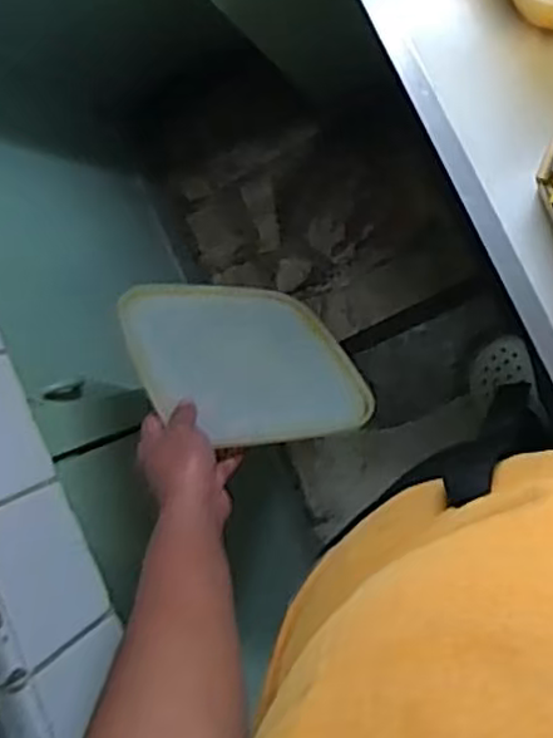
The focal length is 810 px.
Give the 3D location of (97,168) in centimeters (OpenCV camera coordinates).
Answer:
(-26.9, -31.2, 127.2)

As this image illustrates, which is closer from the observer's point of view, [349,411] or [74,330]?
[349,411]

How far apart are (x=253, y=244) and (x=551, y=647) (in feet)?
3.86

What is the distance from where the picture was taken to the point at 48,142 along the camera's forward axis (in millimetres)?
1207

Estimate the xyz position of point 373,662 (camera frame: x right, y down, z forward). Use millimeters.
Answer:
(32, 89, 269)

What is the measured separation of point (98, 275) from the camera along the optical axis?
126.1 cm

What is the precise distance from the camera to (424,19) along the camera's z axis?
572 millimetres

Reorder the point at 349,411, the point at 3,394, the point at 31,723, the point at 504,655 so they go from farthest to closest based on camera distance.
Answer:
the point at 349,411 → the point at 3,394 → the point at 31,723 → the point at 504,655

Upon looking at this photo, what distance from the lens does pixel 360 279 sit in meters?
1.34

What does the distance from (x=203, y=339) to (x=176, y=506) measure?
205 mm

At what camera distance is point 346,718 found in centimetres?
25.8

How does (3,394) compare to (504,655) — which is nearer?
(504,655)

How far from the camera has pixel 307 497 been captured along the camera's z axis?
4.682 feet

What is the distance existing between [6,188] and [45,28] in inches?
9.08

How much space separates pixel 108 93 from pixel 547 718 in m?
1.18

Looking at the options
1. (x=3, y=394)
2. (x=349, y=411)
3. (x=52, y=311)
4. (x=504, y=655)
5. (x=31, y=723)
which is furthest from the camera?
(x=52, y=311)

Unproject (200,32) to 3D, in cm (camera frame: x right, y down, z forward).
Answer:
(-12.4, -54.3, 127.5)

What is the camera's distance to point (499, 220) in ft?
1.88

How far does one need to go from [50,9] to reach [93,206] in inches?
11.32

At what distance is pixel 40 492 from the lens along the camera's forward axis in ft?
2.31

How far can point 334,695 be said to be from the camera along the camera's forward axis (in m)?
0.27

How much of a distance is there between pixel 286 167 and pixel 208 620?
0.94m

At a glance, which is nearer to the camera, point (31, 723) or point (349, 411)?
point (31, 723)
